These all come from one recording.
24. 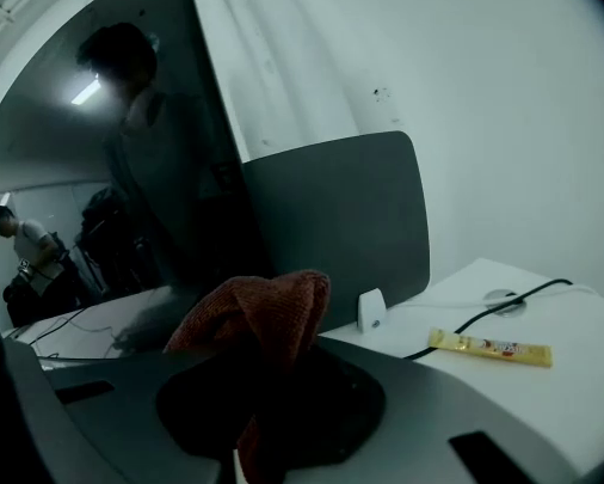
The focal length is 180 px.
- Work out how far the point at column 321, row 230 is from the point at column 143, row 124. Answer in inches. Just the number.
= 7.3
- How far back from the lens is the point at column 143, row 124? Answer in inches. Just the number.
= 2.7
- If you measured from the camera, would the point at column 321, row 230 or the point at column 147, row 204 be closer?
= point at column 147, row 204
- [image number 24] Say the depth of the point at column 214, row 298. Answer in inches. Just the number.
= 3.6
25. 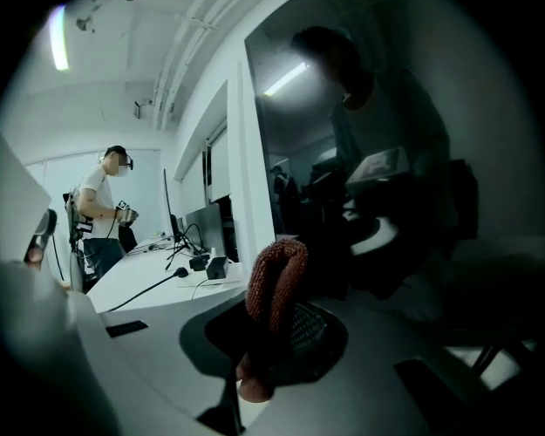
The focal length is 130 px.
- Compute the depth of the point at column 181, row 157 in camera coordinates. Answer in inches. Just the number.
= 55.4
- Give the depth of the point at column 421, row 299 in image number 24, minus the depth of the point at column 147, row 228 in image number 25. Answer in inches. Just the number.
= -61.1
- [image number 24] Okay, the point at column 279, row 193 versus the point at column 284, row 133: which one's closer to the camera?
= point at column 279, row 193
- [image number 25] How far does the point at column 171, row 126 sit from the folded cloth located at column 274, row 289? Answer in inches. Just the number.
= 132.2
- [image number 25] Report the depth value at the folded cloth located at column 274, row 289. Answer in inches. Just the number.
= 2.8
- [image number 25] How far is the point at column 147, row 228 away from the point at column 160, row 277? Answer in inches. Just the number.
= 90.7
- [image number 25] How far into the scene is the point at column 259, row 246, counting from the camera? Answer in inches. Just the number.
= 20.0
